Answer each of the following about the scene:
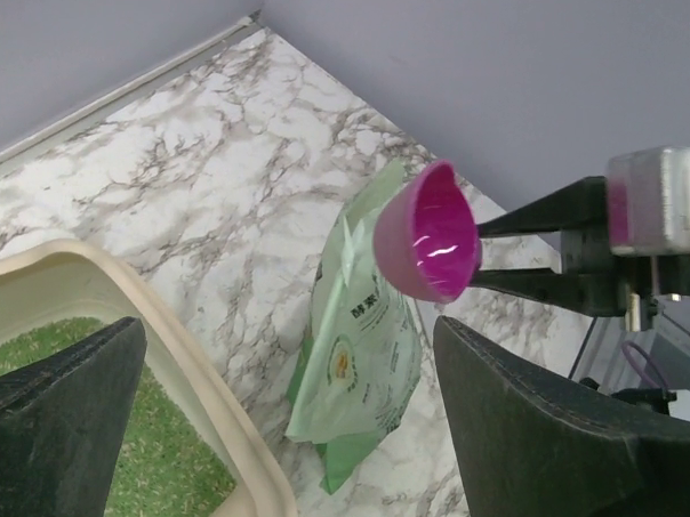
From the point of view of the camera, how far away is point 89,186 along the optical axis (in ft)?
1.948

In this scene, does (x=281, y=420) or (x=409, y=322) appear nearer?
(x=409, y=322)

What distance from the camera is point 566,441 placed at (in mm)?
75

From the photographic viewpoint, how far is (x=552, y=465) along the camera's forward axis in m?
0.080

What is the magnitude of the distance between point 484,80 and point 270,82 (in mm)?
326

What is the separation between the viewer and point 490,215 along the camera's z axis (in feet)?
2.627

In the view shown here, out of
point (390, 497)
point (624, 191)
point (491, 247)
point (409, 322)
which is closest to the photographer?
point (624, 191)

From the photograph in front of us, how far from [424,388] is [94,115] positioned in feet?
1.842

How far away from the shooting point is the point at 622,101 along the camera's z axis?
652mm

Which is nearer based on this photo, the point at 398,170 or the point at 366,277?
the point at 366,277

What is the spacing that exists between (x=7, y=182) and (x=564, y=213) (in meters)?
0.600

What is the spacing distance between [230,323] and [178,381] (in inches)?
3.48

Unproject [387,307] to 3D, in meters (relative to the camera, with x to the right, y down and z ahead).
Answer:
(0.037, 0.044, 0.442)

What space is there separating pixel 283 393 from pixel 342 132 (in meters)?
0.420

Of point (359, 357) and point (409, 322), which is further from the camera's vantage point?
point (409, 322)

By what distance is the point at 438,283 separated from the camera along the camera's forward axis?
246 mm

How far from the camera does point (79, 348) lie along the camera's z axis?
109 mm

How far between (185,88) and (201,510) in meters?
0.568

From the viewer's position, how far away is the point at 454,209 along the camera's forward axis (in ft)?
0.833

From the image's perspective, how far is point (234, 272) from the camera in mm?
602

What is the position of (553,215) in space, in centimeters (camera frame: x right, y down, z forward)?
(11.4, -2.4, 27.9)

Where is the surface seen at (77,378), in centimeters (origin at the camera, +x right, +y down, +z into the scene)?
(-5.6, 2.5, 10.0)

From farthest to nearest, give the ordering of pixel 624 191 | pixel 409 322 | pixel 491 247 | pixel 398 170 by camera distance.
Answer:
pixel 491 247, pixel 409 322, pixel 398 170, pixel 624 191
